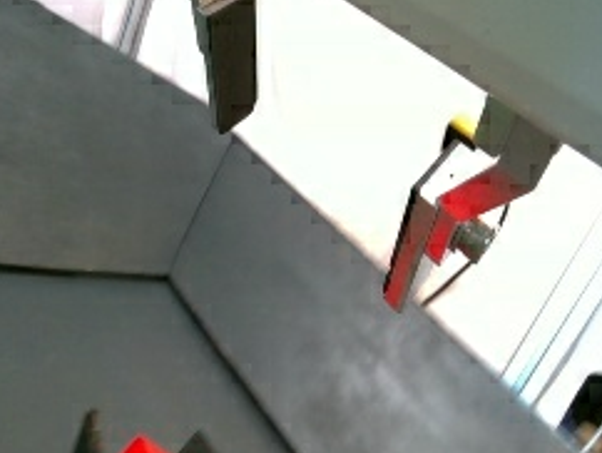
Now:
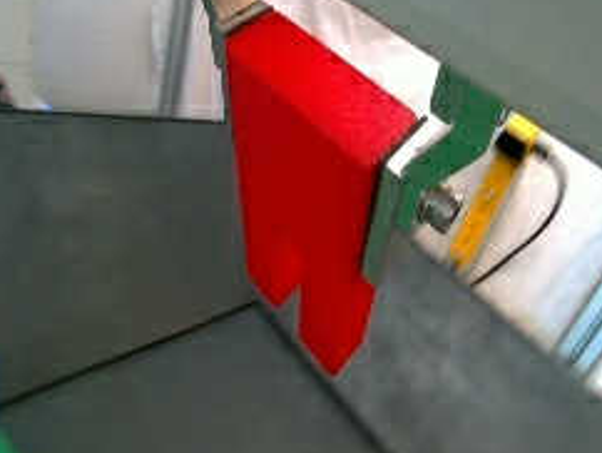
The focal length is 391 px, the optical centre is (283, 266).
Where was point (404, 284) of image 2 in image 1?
[340, 283]
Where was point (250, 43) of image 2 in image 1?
moved
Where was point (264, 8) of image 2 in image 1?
moved
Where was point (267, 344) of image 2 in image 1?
[174, 322]
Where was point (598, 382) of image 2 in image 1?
[543, 416]
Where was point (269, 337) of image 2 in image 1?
[179, 317]
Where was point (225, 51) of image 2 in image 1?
moved
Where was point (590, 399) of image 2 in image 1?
[538, 423]
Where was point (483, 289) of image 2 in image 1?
[425, 317]
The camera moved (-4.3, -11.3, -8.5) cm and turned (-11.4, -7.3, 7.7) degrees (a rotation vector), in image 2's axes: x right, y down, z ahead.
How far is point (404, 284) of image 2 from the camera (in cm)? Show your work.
In image 1: (340, 283)
Lens distortion: small
With the camera's turn undone = (340, 283) rotated by (11.4, 7.3, -7.7) degrees = (390, 193)
Shift in y = 193 − 284 = -91 px
Pixels from centre = 193 − 266 = -73 px
Depth = (focal length × move down − pixels from centre × move ahead) / shift = (391 × (-11.3) − (-73) × (-8.5)) / (-91) = (-4418.3 − 620.5) / (-91) = -5038.8 / (-91) = 55.4 cm
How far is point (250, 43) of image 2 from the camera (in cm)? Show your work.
In image 1: it moved, so can't triangulate
Depth by eye ≈ 17.4 cm
